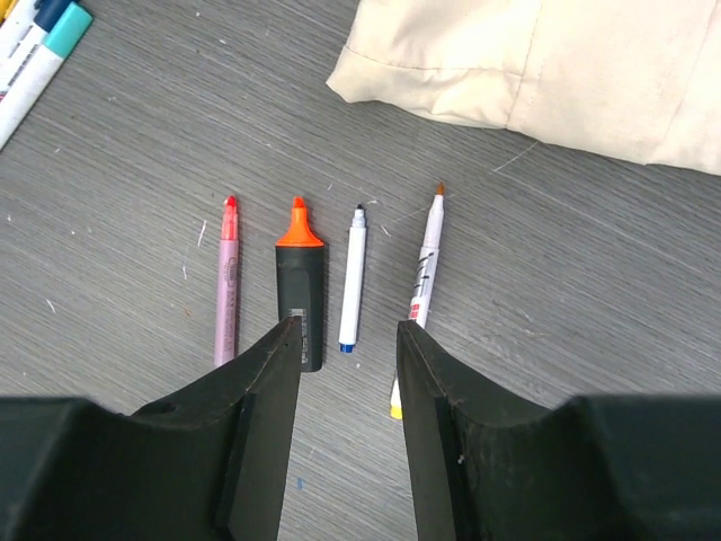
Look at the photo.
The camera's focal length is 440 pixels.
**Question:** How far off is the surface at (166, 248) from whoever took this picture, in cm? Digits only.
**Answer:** 27.0

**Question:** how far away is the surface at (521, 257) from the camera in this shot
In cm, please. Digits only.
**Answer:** 24.6

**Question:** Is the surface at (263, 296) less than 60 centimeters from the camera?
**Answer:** yes

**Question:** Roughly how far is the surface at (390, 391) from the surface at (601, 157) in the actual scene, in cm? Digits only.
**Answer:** 17.5

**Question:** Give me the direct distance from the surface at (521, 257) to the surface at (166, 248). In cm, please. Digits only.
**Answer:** 20.9

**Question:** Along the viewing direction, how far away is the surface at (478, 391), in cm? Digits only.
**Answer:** 8.4

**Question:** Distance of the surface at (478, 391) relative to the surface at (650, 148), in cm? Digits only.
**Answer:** 18.4

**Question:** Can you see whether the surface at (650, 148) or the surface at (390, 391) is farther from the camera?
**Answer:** surface at (390, 391)

